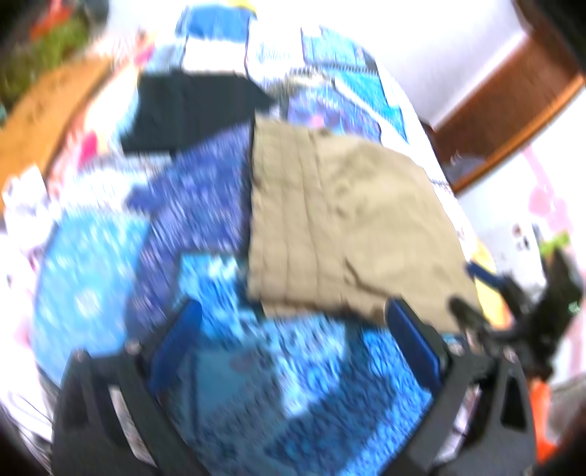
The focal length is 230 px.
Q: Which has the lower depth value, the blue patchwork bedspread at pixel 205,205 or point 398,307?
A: point 398,307
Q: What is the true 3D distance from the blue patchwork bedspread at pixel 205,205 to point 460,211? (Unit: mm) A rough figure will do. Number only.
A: 494
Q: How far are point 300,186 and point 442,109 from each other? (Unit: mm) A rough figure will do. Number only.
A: 2548
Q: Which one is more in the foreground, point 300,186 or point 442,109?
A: point 300,186
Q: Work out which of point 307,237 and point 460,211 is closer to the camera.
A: point 307,237
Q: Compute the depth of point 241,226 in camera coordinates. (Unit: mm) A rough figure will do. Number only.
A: 166
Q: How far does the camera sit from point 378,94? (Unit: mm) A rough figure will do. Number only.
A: 511
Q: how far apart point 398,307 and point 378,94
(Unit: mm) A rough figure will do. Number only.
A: 627
